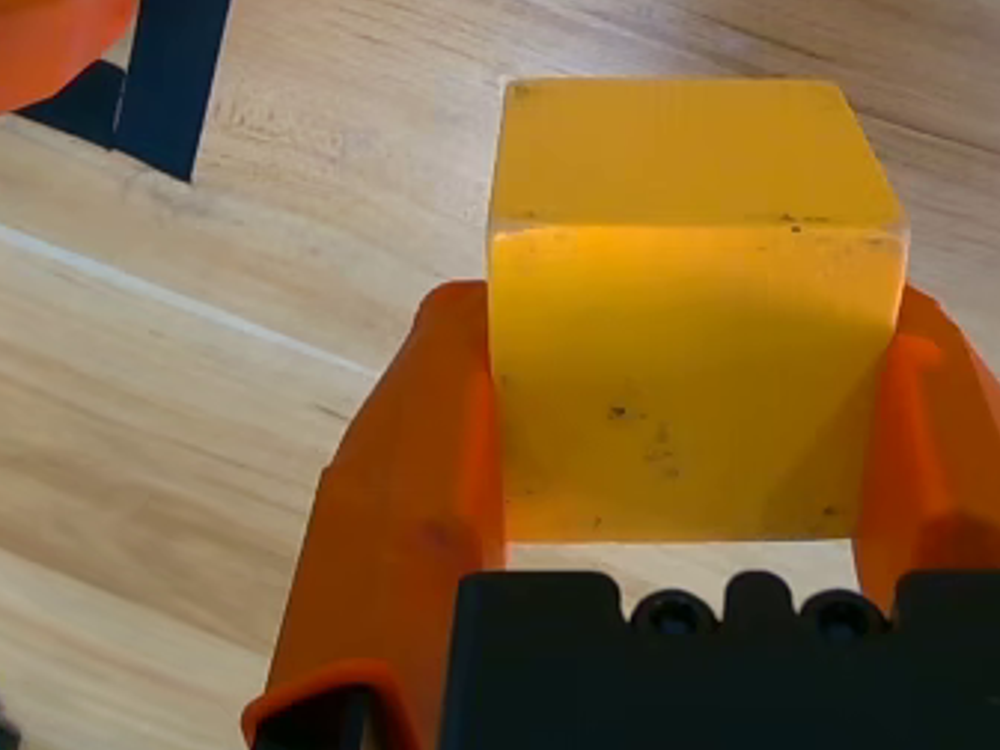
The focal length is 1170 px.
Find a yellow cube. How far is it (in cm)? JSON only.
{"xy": [694, 236], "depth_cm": 11.9}
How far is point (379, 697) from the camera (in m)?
0.09
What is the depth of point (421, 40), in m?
0.25
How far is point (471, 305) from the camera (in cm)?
14.0
